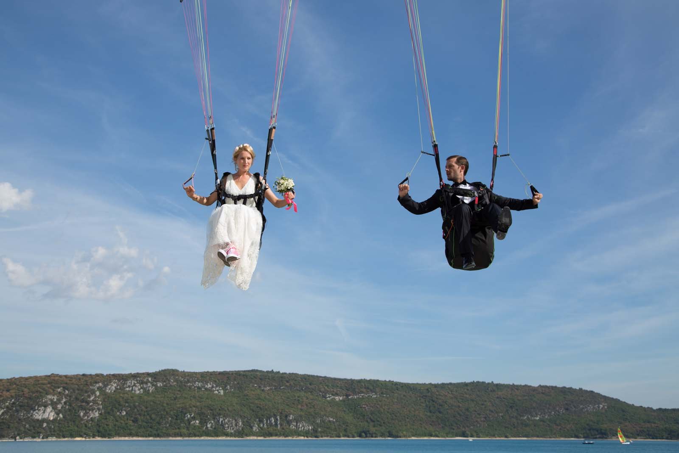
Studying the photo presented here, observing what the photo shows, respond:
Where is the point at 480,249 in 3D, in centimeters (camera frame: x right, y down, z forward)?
(219, 36, 939)

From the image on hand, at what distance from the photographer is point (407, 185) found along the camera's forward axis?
9.73 meters

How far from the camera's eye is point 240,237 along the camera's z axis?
362 inches

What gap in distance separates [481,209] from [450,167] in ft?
2.99

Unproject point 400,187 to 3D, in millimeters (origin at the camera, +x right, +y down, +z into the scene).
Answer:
(981, -622, 9758)

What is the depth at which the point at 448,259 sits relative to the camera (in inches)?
377

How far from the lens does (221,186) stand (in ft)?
31.3

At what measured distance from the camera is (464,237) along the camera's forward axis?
9.27m

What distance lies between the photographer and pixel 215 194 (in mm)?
9609

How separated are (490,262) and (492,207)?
0.89 meters

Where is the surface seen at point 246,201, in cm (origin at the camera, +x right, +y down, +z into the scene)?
(-147, -39, 954)

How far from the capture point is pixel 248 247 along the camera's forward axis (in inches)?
367

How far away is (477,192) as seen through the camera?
962cm

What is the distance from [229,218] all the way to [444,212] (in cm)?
340

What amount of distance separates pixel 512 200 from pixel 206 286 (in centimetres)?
508

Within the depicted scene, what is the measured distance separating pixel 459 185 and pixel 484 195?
1.37 ft

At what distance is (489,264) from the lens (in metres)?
9.57

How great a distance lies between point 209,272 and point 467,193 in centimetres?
426
